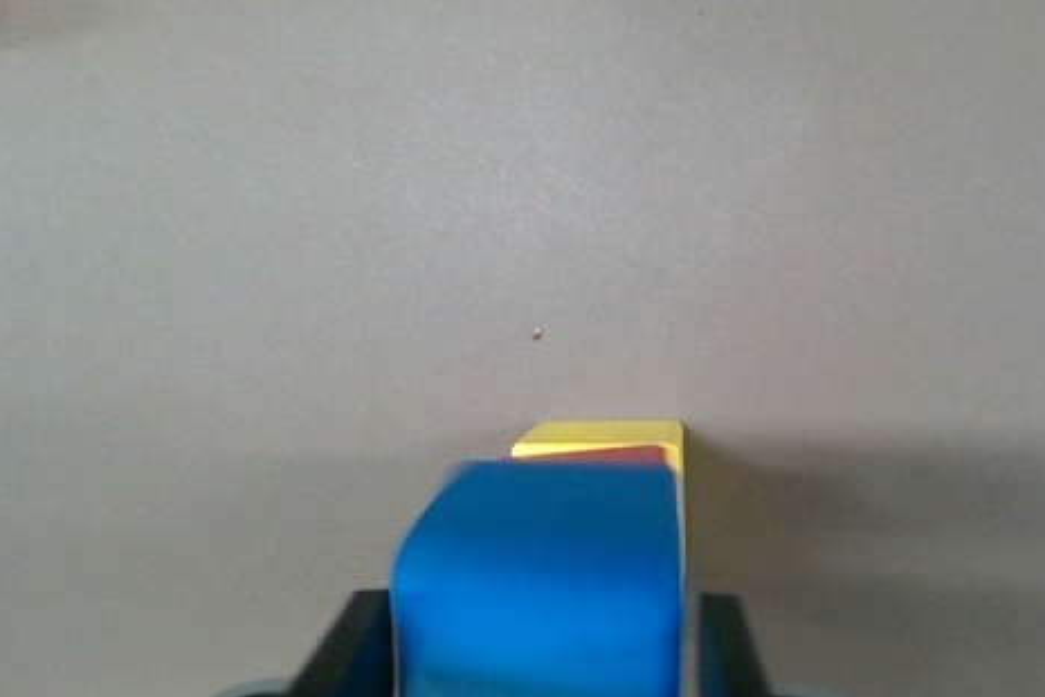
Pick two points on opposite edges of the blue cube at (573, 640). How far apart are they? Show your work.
Real size ≈ 4.6 cm
Edges: (398, 640), (679, 640)
Apparent size = 679 - 398 = 281 px
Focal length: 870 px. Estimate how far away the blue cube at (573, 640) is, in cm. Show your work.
Distance = focal length × real size / apparent size = 870 × 4.6 / 281 = 14.2 cm
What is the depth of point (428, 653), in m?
0.141
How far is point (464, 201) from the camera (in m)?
0.298
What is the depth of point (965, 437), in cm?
28.5
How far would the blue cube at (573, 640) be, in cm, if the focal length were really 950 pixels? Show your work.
Distance = focal length × real size / apparent size = 950 × 4.6 / 281 = 15.6 cm
